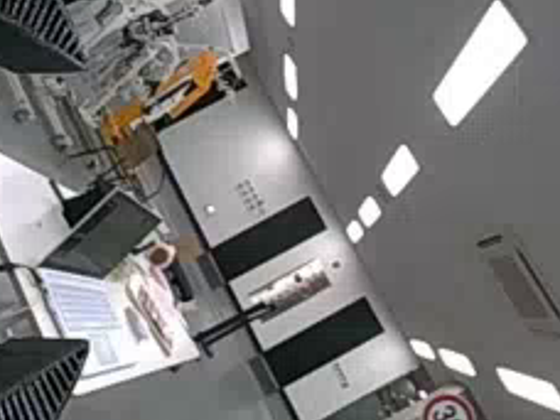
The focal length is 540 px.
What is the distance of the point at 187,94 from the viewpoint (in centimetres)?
671.3

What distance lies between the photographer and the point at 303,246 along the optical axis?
372.11 inches

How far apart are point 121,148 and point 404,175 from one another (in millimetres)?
2759

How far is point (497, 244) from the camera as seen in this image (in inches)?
160.03

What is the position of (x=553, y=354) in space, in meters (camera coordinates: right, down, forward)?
(2.163, 1.146, 4.226)

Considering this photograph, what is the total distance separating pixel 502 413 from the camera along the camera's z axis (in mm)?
6485

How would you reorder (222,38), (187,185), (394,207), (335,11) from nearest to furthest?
(335,11) → (394,207) → (222,38) → (187,185)

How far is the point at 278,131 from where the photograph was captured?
943.7 cm

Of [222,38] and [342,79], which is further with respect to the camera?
[222,38]

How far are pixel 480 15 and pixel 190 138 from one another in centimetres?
693.2

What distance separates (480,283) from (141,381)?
3.158 metres

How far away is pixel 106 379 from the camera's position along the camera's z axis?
116.0 cm

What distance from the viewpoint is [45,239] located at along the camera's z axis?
122.9 centimetres

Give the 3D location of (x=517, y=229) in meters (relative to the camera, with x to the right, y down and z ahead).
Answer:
(1.669, 0.138, 3.762)

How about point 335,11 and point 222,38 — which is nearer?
point 335,11

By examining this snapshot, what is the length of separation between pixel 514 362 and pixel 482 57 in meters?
3.436

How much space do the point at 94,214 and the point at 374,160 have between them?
5.318 metres

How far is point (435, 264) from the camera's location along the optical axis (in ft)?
19.589

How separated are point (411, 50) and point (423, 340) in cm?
593.4

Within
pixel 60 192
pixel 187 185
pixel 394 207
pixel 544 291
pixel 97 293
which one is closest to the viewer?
pixel 97 293

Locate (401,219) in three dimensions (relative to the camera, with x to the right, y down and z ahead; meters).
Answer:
(1.435, 0.114, 6.328)

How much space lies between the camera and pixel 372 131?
18.844ft

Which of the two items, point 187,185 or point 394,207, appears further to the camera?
point 187,185
